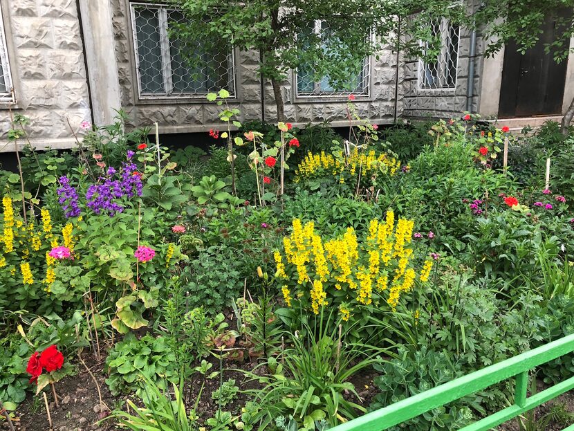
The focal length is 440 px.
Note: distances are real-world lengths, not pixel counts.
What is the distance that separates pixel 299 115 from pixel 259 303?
5.42m

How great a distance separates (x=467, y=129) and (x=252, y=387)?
625 cm

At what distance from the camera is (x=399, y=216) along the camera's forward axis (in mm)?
3830

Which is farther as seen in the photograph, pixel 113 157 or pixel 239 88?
pixel 239 88

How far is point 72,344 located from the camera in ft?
7.49

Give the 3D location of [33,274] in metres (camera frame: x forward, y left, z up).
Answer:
(2.62, 1.51, -0.35)

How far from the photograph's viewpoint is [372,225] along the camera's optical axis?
7.70 ft

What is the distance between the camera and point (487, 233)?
3088mm

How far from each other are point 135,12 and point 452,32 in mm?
5175

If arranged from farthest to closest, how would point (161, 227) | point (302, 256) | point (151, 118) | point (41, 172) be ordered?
point (151, 118), point (41, 172), point (161, 227), point (302, 256)

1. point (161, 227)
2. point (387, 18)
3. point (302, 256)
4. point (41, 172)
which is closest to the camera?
point (302, 256)

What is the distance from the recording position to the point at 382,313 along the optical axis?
2.30 meters

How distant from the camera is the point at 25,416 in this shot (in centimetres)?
203

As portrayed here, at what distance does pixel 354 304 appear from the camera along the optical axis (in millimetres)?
2262

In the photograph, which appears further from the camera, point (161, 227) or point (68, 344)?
point (161, 227)

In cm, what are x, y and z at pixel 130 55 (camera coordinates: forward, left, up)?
(634, 226, 231)

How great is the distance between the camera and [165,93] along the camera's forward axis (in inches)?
265

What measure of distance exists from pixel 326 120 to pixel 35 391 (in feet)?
17.3

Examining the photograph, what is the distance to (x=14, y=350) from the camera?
226cm

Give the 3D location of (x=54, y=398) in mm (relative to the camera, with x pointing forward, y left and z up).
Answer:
(2061, 1089, -857)

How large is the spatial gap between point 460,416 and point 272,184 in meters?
3.06

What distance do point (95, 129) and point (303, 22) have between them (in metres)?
2.76
